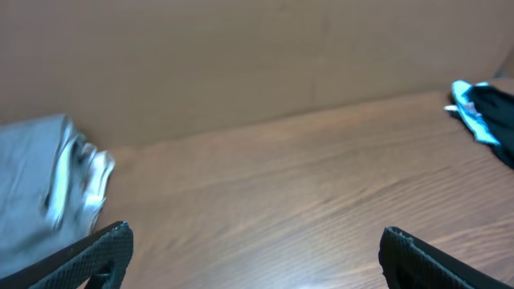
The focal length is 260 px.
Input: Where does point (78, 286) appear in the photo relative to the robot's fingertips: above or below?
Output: Below
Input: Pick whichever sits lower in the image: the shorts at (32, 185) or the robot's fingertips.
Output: The robot's fingertips
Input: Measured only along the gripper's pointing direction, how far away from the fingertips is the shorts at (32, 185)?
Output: 199 mm
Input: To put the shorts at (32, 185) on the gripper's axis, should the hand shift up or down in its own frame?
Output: Down
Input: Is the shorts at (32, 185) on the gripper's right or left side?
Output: Left
